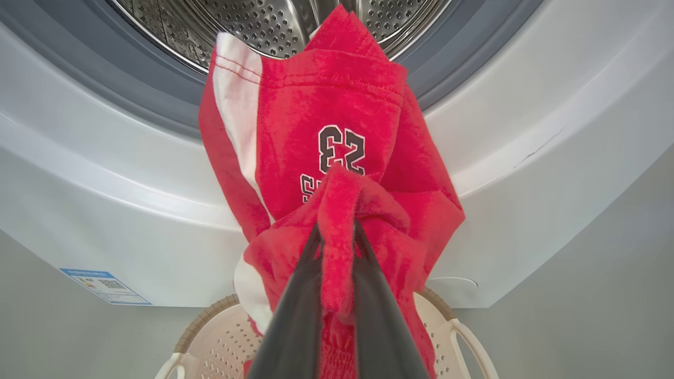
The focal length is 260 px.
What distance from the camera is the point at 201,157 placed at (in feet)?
0.861
